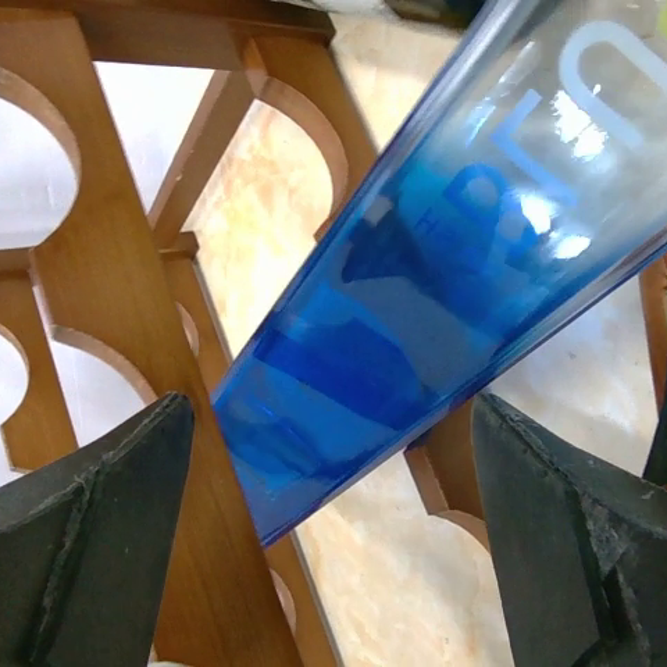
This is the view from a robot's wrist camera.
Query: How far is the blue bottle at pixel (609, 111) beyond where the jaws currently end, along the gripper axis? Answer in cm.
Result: 3.0 centimetres.
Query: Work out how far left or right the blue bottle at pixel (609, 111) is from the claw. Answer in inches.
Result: Right 2.2 inches.
